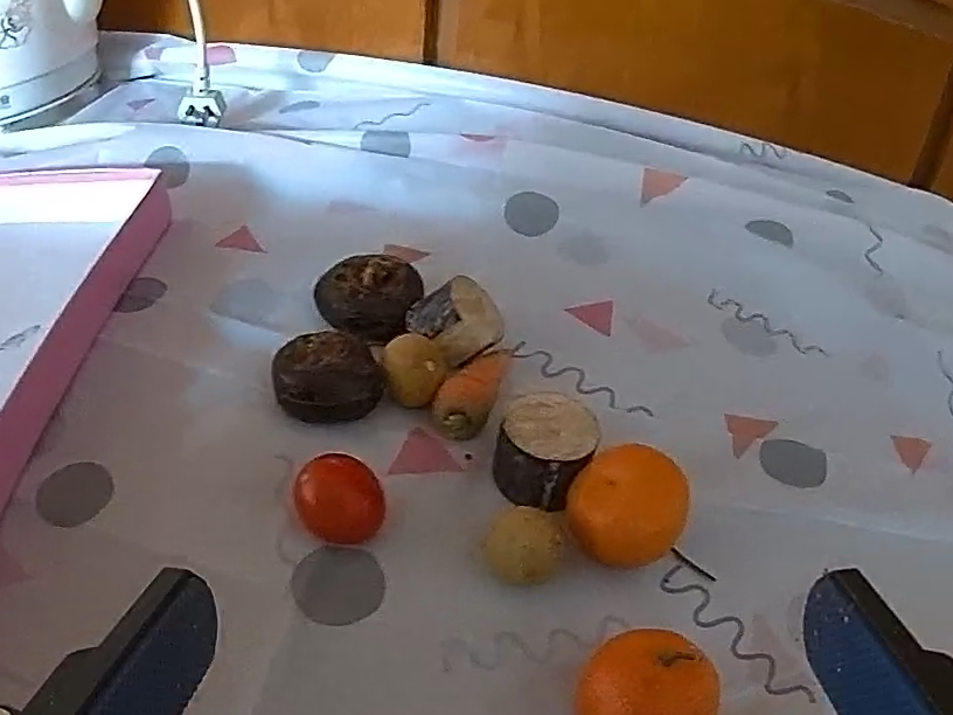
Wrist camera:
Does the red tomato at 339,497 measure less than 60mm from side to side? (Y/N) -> Y
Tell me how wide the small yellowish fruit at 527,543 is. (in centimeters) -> Approx. 2.5cm
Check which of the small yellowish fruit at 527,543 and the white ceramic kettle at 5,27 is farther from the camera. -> The white ceramic kettle
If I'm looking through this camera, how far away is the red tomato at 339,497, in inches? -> Approx. 8.9in
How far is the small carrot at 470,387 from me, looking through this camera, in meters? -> Approx. 0.277m
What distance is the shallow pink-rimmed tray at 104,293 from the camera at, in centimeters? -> Approx. 28.9cm
